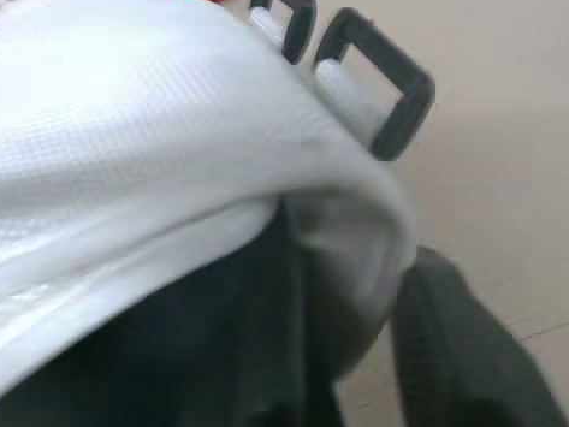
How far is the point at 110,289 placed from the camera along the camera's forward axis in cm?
6.3

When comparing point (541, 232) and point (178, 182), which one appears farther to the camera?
point (541, 232)

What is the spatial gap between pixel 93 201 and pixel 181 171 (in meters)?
0.013

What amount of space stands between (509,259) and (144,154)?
106 mm

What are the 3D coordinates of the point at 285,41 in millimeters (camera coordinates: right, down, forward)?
(0, -46, 127)

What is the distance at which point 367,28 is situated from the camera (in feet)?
0.351

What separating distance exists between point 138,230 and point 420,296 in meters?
0.041

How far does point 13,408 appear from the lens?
0.066 metres

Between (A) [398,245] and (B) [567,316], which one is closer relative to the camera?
(A) [398,245]

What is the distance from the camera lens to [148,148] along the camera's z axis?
0.067 m

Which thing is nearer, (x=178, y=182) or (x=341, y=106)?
(x=178, y=182)

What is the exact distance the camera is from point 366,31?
0.107 m

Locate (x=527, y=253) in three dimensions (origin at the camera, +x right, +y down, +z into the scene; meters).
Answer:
(0.070, 0.011, 0.132)

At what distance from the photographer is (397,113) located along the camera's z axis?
3.48 inches

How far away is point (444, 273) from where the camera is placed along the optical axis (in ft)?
0.234

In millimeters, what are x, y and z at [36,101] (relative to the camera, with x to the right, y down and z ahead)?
(-40, -18, 78)

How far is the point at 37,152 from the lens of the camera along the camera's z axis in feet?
0.231

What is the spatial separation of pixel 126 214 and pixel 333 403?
38 mm

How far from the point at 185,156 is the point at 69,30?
4.2cm

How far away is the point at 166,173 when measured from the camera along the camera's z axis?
0.214 feet
